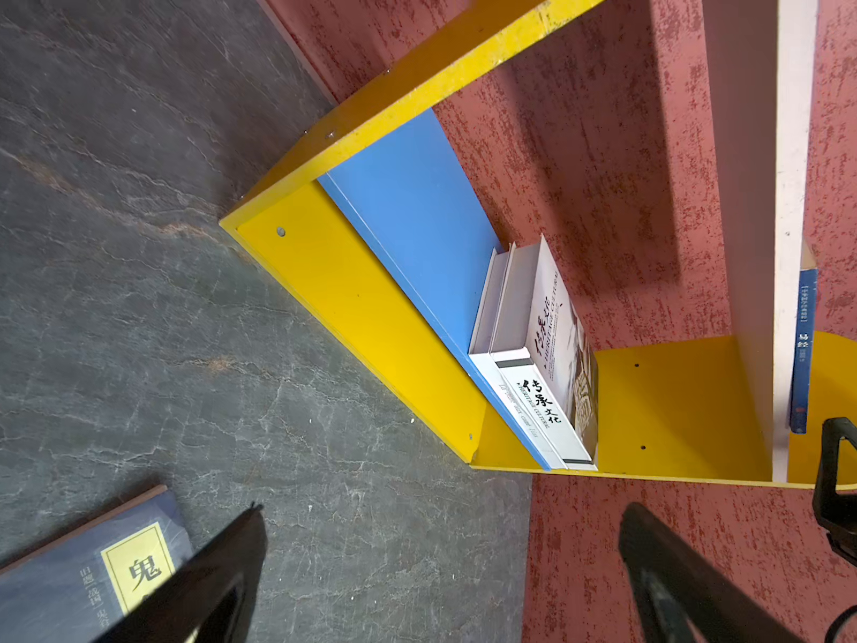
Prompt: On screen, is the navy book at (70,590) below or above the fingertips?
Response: The navy book at (70,590) appears below the fingertips in the picture.

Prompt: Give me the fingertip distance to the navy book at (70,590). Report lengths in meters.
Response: It's 0.276 m.

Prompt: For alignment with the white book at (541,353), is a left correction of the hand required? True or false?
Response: false

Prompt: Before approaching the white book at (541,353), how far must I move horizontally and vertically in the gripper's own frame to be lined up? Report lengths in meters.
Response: The gripper should go 0.105 m right and 0.118 m down.

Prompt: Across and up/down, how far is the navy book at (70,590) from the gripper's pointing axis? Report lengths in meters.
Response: To line the gripper up with the navy book at (70,590) in its own frame, it should move 0.225 m left and 0.147 m down.

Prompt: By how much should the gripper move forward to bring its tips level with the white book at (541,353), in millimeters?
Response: Roughly 267 mm ahead of the tips.

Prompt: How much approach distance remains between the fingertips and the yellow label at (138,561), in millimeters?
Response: The yellow label at (138,561) is 83 mm ahead.

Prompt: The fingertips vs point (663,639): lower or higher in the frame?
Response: The fingertips are higher in the frame.

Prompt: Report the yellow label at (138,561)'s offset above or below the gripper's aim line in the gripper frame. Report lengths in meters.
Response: Move the gripper 0.154 m down.

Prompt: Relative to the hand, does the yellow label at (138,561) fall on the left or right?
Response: Left, I think.

